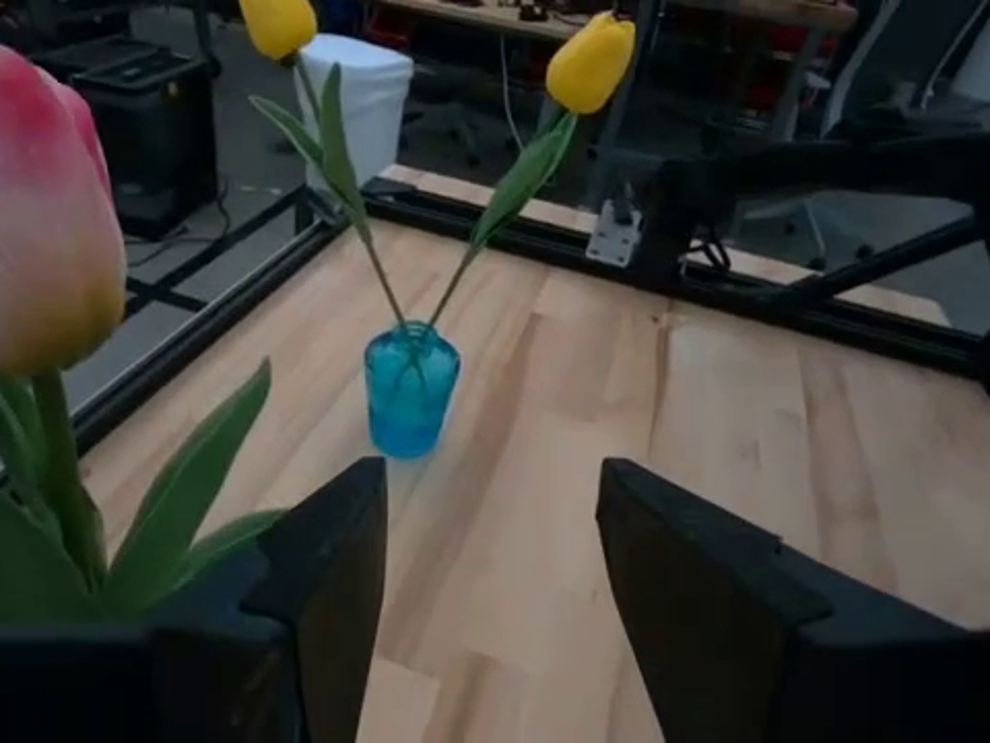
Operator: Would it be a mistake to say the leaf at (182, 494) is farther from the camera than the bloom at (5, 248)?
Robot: no
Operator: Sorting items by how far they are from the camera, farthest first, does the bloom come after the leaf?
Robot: yes
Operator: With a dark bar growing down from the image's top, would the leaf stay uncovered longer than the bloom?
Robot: yes
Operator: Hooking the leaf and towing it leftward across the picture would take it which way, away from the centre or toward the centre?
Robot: away from the centre
